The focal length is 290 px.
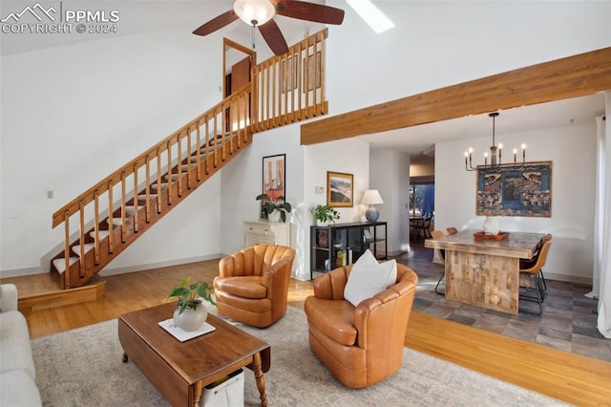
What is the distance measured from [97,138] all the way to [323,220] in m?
4.17

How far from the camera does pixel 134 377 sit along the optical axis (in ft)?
7.35

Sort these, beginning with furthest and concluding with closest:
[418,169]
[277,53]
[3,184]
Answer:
[418,169], [3,184], [277,53]

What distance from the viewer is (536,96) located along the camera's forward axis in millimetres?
2725

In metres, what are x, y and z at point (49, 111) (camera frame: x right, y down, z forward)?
(-4.08, -1.46, 4.69)

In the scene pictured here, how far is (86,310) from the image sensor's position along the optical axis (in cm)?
358

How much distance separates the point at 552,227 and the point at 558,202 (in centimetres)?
46

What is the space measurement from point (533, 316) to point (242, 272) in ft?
11.5

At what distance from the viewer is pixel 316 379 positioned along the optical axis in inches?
87.4

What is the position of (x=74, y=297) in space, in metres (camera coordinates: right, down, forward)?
(-2.96, 1.21, 3.79)

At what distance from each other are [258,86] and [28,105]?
364 centimetres

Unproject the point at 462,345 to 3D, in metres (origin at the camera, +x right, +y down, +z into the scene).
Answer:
(1.48, 1.34, 2.78)

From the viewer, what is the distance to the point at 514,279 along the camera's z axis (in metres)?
3.60

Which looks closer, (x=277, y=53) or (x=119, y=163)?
(x=277, y=53)

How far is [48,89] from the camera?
466 cm

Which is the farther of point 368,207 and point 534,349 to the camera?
point 368,207

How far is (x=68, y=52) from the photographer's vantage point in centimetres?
482

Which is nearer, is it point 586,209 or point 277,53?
point 277,53

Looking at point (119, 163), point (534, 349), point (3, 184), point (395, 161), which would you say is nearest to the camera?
point (534, 349)

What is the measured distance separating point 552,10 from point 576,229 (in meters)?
3.95

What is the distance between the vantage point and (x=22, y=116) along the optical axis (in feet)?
14.7

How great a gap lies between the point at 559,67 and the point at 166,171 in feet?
19.1

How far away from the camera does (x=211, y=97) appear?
21.7 ft
